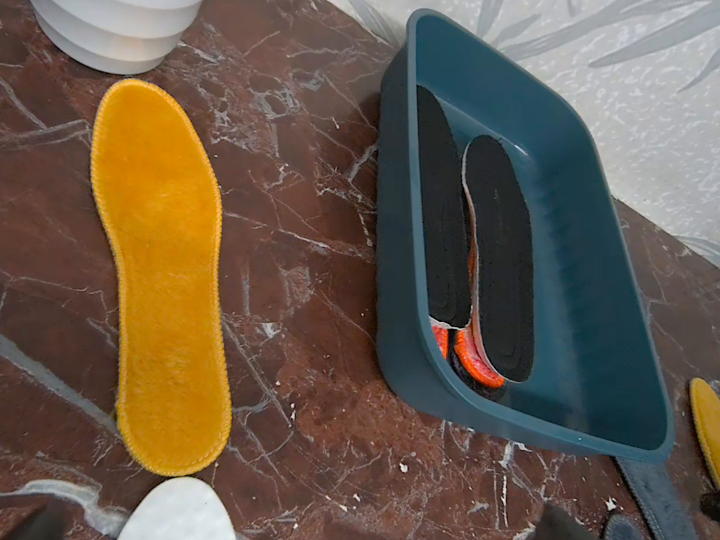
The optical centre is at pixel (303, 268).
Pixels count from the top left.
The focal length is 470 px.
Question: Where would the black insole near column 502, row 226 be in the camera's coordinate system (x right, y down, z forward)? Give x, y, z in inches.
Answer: [7.0, -1.5, 16.3]

